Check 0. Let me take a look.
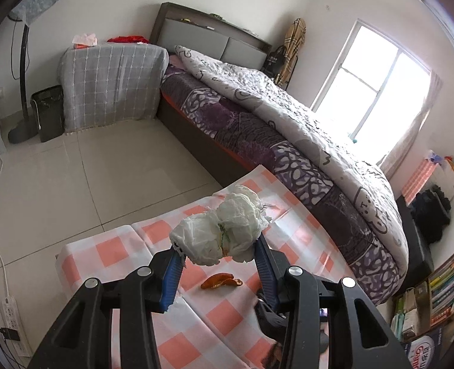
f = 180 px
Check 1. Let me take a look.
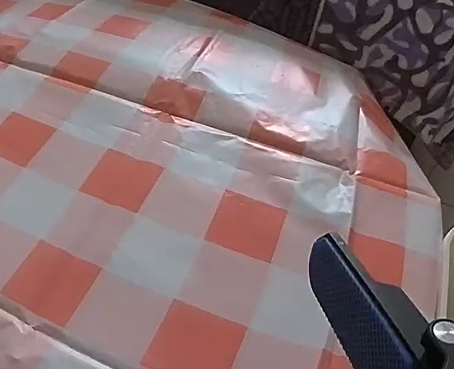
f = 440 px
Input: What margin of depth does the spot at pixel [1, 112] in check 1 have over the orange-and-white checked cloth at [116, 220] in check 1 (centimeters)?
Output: The spot at pixel [1, 112] in check 1 is 5.8 centimetres farther back.
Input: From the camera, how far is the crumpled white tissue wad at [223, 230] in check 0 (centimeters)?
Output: I'd say 11.2 centimetres.
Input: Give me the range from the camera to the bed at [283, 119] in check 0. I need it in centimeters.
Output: Maybe 77.5 centimetres.
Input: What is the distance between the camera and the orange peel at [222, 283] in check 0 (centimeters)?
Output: Its depth is about 32.4 centimetres.
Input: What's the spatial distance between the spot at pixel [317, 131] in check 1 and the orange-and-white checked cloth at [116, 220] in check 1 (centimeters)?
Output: Roughly 23.0 centimetres.
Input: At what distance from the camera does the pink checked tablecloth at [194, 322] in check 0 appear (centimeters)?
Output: 26.0 centimetres or so.
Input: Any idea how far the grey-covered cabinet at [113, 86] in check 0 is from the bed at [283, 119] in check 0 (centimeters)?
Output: Somewhere around 98.2 centimetres.
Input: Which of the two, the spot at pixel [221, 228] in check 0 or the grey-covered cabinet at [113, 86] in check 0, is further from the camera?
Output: The grey-covered cabinet at [113, 86] in check 0.
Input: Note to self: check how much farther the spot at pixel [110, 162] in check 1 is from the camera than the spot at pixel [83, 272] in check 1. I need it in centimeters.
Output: Roughly 7.6 centimetres.
